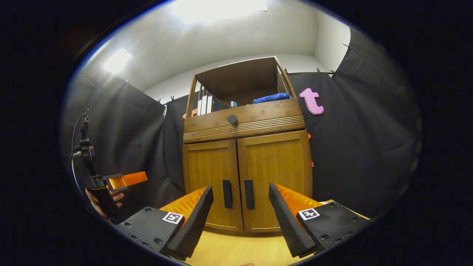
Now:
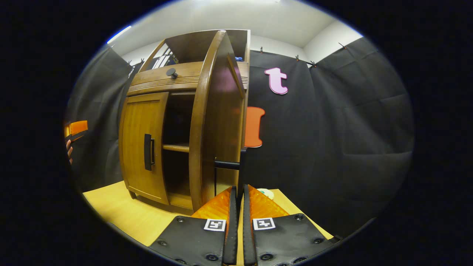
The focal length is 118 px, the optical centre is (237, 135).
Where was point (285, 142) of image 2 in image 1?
[334, 158]
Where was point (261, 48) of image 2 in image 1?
[285, 71]
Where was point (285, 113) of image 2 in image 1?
[328, 131]
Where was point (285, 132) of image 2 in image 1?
[332, 149]
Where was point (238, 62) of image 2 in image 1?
[289, 101]
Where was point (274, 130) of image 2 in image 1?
[322, 149]
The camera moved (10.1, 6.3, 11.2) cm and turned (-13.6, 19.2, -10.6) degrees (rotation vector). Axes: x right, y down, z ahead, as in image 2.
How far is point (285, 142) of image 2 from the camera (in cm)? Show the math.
In image 1: (334, 158)
Lens distortion: too large to triangulate
Estimated depth ≈ 83.3 cm
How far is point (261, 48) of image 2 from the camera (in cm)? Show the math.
In image 1: (285, 71)
Lens distortion: too large to triangulate
Estimated depth ≈ 88.3 cm
